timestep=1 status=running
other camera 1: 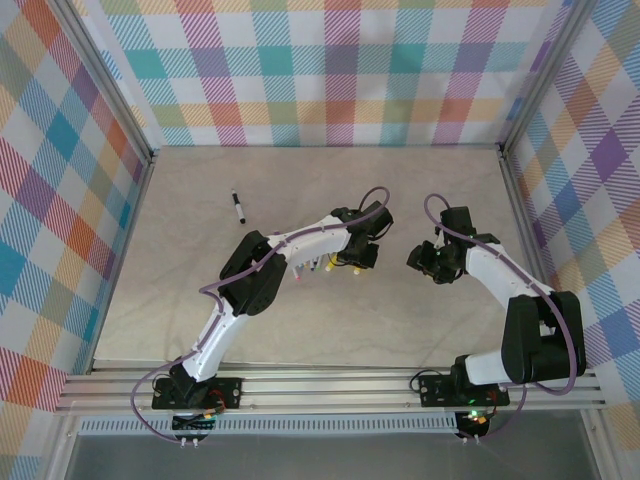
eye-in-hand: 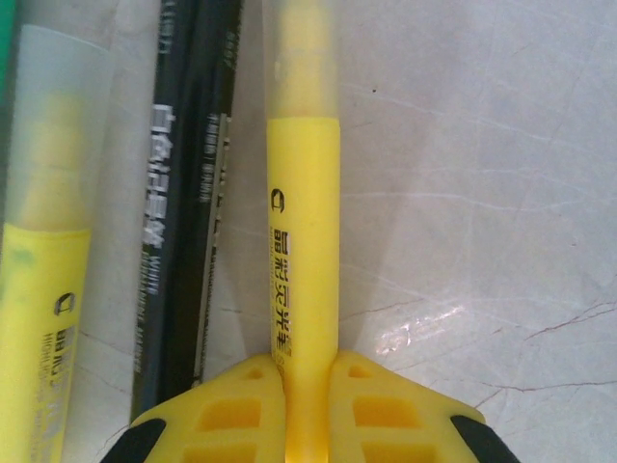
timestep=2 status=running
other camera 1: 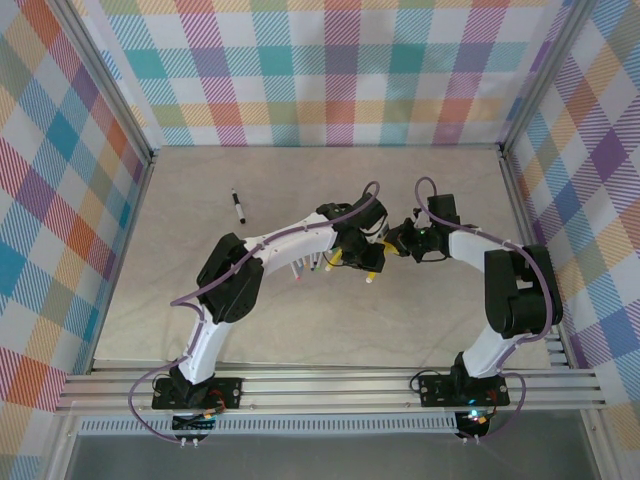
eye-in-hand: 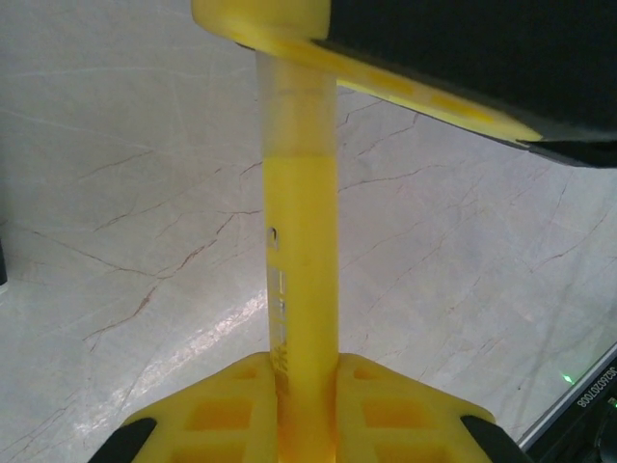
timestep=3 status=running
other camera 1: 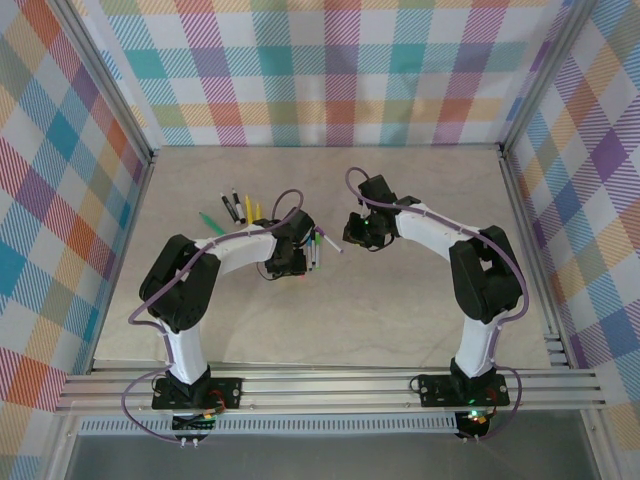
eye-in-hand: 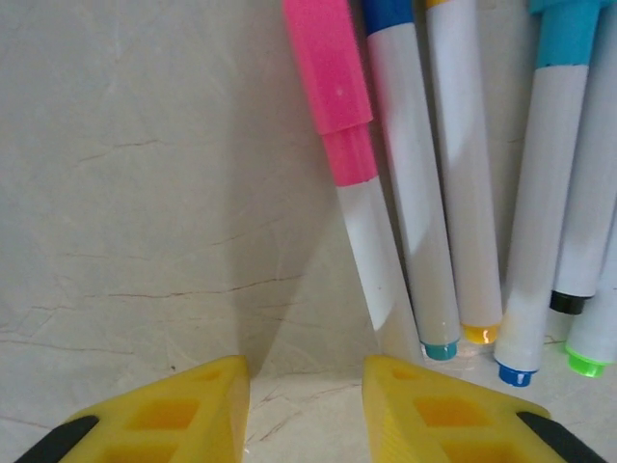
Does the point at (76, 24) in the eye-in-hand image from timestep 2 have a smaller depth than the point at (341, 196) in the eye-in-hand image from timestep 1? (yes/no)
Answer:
No
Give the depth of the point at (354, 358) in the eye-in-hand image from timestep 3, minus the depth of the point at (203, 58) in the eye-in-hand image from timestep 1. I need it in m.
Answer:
0.029 m
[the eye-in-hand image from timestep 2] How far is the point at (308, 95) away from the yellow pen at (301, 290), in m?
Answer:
0.038 m
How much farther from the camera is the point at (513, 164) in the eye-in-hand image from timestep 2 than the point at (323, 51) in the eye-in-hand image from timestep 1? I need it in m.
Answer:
0.130 m
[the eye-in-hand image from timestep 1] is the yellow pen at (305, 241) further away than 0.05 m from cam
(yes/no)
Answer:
Yes
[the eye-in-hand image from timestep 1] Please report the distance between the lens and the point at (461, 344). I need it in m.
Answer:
0.098 m
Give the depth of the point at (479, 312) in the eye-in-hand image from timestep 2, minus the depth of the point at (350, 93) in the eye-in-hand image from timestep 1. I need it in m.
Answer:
0.135 m
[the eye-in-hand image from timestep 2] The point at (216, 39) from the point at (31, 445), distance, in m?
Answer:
0.155 m
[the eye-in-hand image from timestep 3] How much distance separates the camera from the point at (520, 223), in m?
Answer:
0.085 m
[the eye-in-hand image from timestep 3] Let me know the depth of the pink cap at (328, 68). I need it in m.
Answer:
0.068 m
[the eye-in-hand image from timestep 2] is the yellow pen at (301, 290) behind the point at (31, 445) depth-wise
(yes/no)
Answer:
No
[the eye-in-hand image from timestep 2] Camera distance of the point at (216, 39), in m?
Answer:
0.128 m
